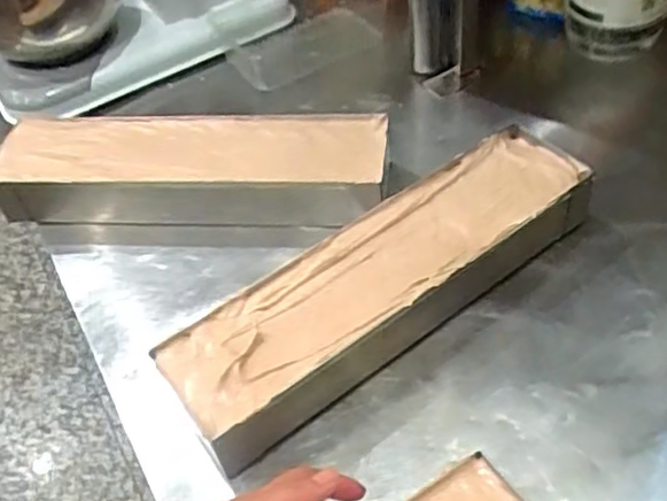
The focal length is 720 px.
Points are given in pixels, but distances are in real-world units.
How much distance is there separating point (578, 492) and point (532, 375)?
0.329ft

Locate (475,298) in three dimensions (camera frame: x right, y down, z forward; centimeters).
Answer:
(12.5, 4.2, 63.2)

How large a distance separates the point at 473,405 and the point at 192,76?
576 mm

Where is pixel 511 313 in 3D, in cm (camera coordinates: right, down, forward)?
(15.6, 5.5, 63.1)

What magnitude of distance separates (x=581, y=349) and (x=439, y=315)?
0.393 ft

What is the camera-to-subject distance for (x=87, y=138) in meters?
0.756

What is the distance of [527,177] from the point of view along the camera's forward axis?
668mm

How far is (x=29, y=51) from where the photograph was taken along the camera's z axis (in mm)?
849

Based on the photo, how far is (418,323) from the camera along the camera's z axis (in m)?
0.598

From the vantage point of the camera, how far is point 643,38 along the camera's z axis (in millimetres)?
858

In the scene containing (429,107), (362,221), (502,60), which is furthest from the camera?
(502,60)

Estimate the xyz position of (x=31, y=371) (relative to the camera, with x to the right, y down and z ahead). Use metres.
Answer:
(-0.692, 0.277, 1.645)

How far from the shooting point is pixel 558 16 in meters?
0.912

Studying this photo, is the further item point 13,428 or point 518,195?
point 13,428

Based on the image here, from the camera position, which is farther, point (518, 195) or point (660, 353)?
point (518, 195)

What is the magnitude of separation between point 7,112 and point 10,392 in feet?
3.085

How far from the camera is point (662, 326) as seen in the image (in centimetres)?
60.2

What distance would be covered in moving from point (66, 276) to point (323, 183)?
0.884 feet

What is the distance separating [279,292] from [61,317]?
1.320 meters

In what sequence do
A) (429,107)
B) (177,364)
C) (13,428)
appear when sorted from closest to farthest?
(177,364) < (429,107) < (13,428)

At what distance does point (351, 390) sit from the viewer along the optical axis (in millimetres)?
592

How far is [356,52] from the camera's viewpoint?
955 mm

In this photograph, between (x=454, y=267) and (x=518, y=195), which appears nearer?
(x=454, y=267)
